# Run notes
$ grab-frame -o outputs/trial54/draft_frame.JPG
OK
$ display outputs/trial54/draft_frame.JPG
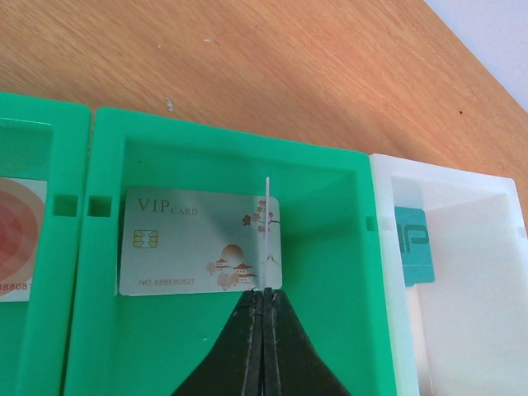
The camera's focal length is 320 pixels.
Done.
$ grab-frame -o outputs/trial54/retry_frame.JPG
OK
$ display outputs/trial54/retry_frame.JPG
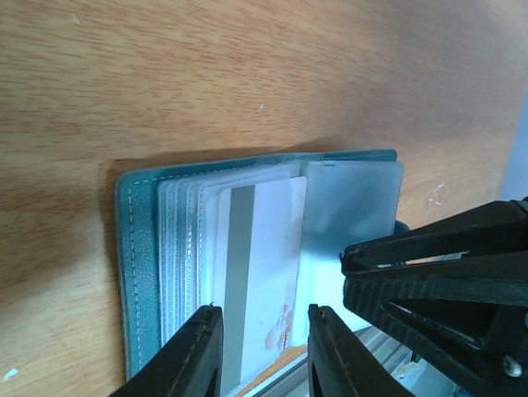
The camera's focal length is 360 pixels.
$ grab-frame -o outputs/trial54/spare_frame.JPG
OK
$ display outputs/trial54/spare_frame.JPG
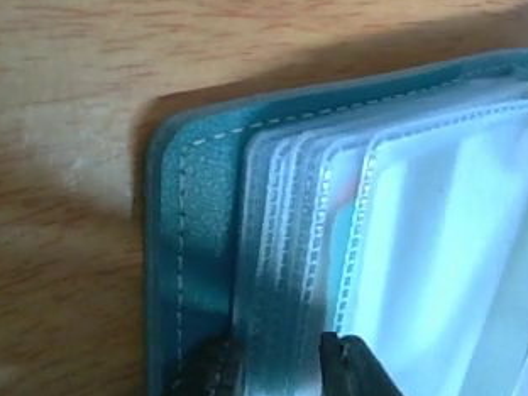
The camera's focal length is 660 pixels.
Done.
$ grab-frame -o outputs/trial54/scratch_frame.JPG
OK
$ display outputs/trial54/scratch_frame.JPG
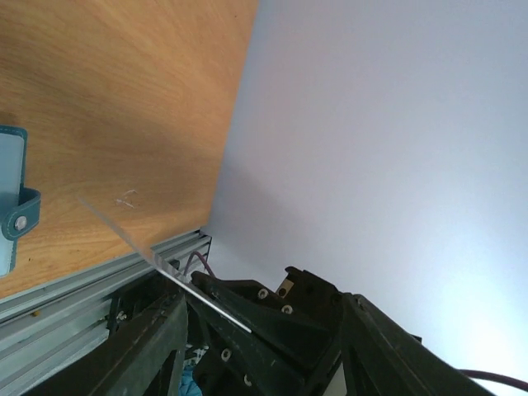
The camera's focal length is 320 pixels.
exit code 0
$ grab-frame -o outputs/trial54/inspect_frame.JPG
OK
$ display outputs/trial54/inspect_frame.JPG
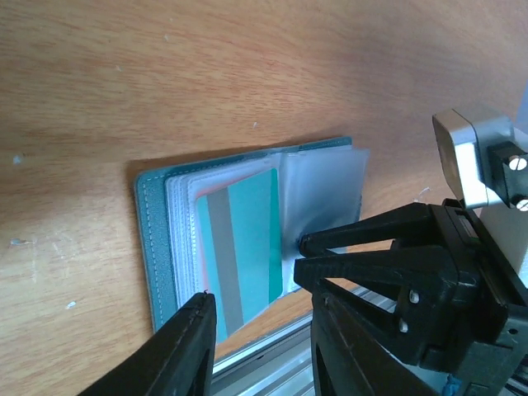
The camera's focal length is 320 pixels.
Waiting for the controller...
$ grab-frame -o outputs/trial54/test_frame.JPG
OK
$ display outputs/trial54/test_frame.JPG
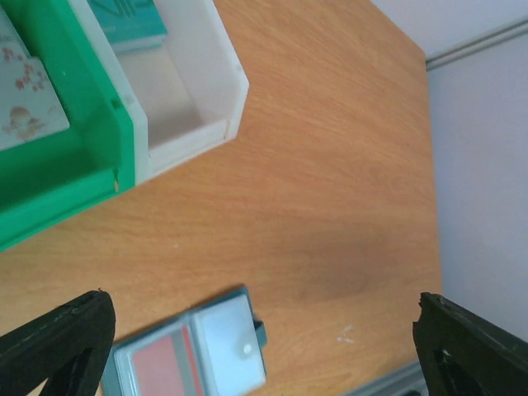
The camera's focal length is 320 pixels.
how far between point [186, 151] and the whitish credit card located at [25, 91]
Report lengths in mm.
126 millimeters.
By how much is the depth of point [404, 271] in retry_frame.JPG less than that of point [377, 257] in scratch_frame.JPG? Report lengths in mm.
581 millimeters.
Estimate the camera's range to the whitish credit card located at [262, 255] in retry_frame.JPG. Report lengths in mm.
143 millimeters.
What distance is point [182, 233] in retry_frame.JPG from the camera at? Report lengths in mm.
113 millimeters.
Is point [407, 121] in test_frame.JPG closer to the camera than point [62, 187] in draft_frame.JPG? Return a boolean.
False
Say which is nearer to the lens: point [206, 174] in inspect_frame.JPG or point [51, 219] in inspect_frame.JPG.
Point [51, 219] in inspect_frame.JPG.
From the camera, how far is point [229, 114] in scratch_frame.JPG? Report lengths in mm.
726 millimeters.
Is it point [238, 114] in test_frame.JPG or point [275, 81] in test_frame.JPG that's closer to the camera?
Point [238, 114] in test_frame.JPG.
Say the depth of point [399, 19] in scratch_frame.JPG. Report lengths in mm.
698 millimeters.
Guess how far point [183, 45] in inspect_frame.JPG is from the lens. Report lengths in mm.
135 millimeters.
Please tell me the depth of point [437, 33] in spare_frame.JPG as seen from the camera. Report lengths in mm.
113 millimeters.
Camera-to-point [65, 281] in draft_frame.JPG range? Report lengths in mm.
95 millimeters.
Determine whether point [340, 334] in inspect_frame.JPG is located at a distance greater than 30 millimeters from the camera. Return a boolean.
True
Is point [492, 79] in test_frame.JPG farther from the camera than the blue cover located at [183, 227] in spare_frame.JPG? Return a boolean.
True
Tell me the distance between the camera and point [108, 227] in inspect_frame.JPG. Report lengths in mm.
132 millimeters.
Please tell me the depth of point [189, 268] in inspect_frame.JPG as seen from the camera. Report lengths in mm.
150 millimeters.
